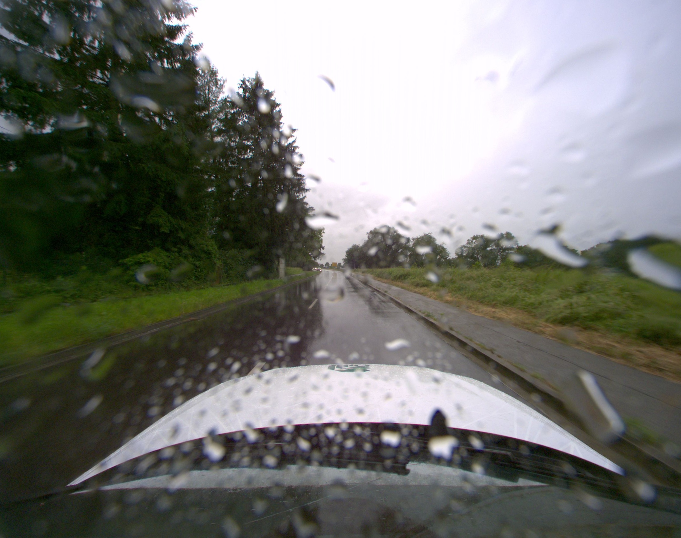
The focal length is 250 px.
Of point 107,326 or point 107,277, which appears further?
point 107,277

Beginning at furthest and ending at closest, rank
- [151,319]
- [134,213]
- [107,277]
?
[134,213] → [107,277] → [151,319]

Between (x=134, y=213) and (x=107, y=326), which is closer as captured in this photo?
(x=107, y=326)

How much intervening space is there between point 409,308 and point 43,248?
16.6 m

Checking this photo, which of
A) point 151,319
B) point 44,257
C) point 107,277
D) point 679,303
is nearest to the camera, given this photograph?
point 679,303

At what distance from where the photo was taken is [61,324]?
5.10 m

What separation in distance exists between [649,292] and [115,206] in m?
19.1

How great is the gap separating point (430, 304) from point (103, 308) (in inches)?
399

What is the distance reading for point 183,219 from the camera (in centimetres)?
1632

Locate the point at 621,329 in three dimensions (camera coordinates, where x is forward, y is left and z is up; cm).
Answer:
(468, -508, -113)

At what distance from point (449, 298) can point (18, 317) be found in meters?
12.9

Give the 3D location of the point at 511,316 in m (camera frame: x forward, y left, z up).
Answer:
(6.93, -4.53, -1.31)

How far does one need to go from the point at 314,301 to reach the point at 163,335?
584 cm

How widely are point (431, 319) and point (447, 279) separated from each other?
841 cm

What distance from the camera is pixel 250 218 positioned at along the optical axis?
26426mm

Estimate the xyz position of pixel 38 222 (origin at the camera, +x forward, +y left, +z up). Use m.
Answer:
(12.13, 14.61, 2.12)

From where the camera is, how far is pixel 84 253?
15.2 metres

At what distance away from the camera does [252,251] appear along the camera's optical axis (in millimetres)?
27575

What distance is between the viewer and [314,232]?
4166 cm

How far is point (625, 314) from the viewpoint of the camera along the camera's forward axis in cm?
462

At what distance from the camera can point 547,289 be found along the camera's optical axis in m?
7.89

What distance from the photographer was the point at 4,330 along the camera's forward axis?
4.43 m

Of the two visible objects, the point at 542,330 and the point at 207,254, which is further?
the point at 207,254
